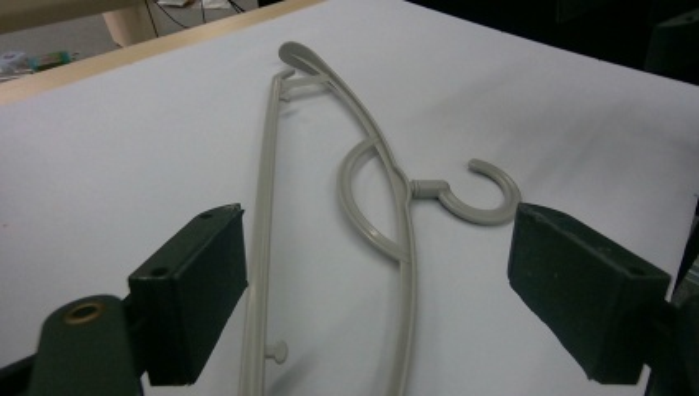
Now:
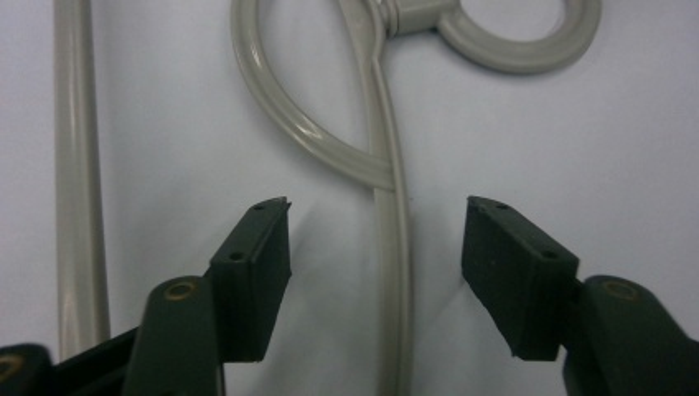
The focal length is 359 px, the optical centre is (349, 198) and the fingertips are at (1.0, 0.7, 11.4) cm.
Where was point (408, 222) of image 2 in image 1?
[417, 285]
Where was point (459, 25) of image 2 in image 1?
[449, 198]
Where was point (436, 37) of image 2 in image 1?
[438, 202]
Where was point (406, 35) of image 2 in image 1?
[422, 199]
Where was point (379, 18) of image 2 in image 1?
[409, 187]
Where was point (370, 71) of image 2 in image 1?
[402, 209]
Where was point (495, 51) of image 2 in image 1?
[469, 212]
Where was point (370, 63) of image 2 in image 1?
[403, 205]
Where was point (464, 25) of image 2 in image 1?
[452, 198]
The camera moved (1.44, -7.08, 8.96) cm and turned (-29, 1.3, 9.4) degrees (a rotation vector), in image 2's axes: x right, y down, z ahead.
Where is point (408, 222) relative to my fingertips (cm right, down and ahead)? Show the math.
Same point in image 1: (417, 285)
Lens distortion: small
With the camera's turn undone = (417, 285) rotated by (29, -1.3, -9.4) degrees = (408, 88)
Shift in y = 88 − 222 = -134 px
Pixels from centre = 88 − 198 = -110 px
Depth = (focal length × move down − pixels from centre × move ahead) / shift = (359 × (-7.08) − (-110) × 8.96) / (-134) = (-2541.72 − (-985.6)) / (-134) = -1556.12 / (-134) = 11.6 cm
Right of the camera = (x − centre x) × depth / focal length = (408 − 349) × 11.6 / 359 = 1.9 cm
Down from the camera = (y − centre y) × depth / focal length = (222 − 198) × 11.6 / 359 = 0.8 cm
Offset = (right, down, depth) − fingertips = (1.9, 0.8, 11.6) − (1.0, 0.7, 11.4) = (0.9, 0.1, 0.2) cm
Would closing now pinch that exact spot? yes
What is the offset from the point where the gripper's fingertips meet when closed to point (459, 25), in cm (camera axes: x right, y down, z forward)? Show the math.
Same point in image 1: (449, 198)
Lens distortion: small
With the camera's turn undone = (449, 198) rotated by (29, -1.3, -9.4) degrees = (437, -19)
Shift in y = -19 − 25 = -44 px
Pixels from centre = -19 − 198 = -217 px
Depth = (focal length × move down − pixels from centre × move ahead) / shift = (359 × (-7.08) − (-217) × 8.96) / (-44) = (-2541.72 − (-1944.32)) / (-44) = -597.4 / (-44) = 13.6 cm
Right of the camera = (x − centre x) × depth / focal length = (459 − 349) × 13.6 / 359 = 4.2 cm
Down from the camera = (y − centre y) × depth / focal length = (25 − 198) × 13.6 / 359 = -6.6 cm
Offset = (right, down, depth) − fingertips = (4.2, -6.6, 13.6) − (1.0, 0.7, 11.4) = (3.2, -7.3, 2.2) cm
Would closing now pinch that exact spot? no
